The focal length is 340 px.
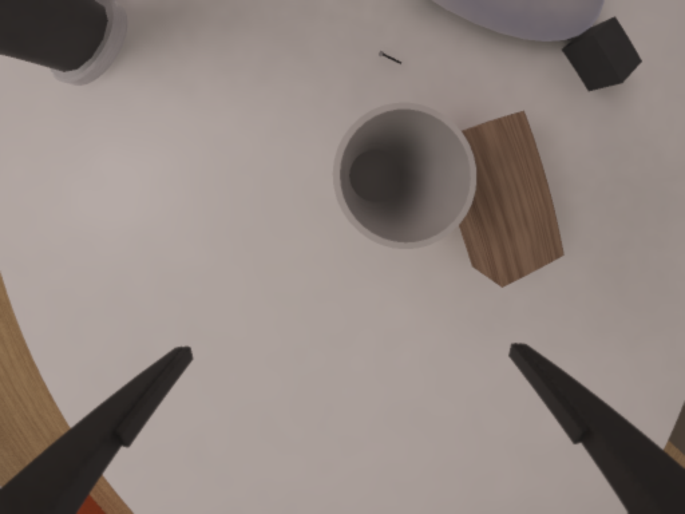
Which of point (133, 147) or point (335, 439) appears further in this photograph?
point (335, 439)

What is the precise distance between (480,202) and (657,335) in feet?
1.248

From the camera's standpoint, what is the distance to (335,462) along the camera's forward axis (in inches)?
12.59

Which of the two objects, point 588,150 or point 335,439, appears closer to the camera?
point 588,150

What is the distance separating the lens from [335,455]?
31.7 centimetres

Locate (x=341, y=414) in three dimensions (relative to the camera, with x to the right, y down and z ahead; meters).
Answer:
(-0.001, 0.153, 0.303)

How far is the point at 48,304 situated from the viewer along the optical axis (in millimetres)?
268

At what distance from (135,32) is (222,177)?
166 mm

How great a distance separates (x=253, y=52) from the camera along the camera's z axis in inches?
8.83

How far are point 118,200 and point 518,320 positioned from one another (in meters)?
0.381

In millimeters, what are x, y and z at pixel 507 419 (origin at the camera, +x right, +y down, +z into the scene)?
(185, 182, 316)

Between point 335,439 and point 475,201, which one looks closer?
point 475,201

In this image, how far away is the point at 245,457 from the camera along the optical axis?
316 millimetres

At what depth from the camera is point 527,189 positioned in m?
0.200

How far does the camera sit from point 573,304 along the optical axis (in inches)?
11.22

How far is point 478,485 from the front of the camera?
0.344 metres

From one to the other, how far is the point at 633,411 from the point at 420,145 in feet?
1.710

